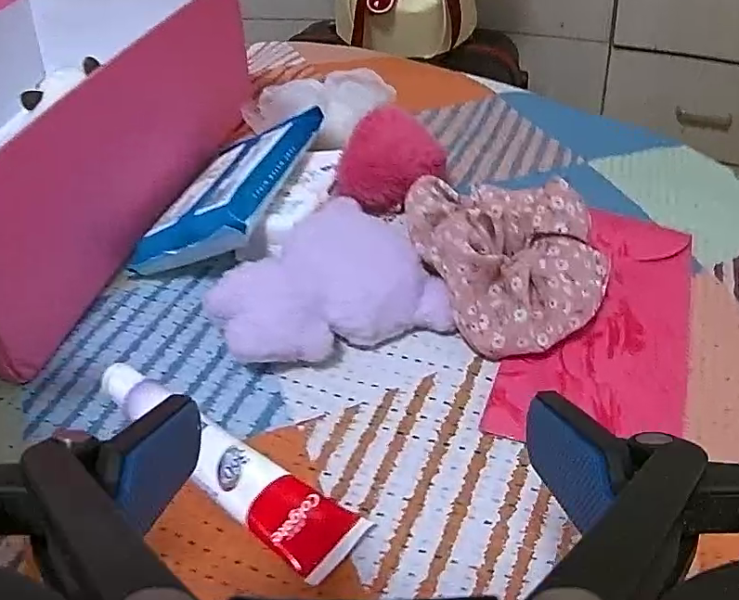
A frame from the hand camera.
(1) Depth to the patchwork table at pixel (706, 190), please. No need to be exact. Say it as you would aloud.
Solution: forty-four centimetres
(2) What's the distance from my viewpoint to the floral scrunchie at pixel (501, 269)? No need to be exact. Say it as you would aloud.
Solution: thirty-one centimetres
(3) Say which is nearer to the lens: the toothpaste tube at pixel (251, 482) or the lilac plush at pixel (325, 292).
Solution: the toothpaste tube
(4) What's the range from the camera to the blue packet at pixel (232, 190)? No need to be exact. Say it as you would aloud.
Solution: thirty-four centimetres
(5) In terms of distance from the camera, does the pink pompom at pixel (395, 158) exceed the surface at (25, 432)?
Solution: yes
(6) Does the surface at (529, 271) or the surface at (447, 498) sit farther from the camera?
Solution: the surface at (529, 271)
